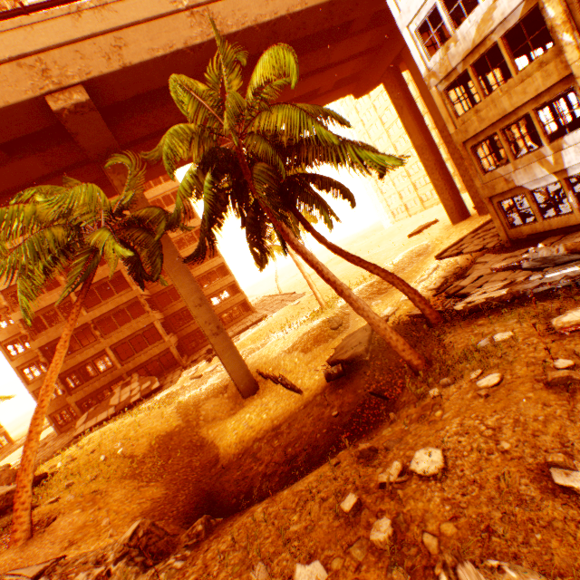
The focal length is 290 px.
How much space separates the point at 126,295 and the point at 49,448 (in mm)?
15253

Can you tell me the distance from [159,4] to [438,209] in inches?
1786

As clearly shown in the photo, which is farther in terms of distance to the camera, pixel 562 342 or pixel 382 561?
pixel 562 342

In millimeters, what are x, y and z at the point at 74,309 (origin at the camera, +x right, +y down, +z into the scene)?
(-7549, 683, 10172)

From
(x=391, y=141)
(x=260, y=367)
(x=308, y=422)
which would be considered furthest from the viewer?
(x=391, y=141)

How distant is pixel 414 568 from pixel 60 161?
2273 centimetres

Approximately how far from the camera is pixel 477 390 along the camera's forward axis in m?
5.79

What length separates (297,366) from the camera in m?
18.3

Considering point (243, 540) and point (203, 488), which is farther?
point (203, 488)

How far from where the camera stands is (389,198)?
228 ft

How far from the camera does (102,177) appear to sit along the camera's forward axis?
21.8 m

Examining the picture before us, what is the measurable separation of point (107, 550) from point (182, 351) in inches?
1100

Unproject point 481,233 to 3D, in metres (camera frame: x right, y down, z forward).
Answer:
(13.00, -3.84, 19.67)

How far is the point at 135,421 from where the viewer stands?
1755cm

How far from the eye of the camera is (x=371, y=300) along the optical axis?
72.8 feet

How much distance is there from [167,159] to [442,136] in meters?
24.1

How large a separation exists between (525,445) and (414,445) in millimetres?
1686

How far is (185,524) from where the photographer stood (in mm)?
8578

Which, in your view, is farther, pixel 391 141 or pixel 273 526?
pixel 391 141

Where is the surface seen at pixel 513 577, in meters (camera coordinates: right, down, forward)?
(2.15, 2.77, 2.79)

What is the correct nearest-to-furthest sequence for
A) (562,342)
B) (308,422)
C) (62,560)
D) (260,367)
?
(562,342) → (62,560) → (308,422) → (260,367)

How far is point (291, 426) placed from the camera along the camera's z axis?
12.1m

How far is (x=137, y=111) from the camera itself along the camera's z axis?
16859 mm
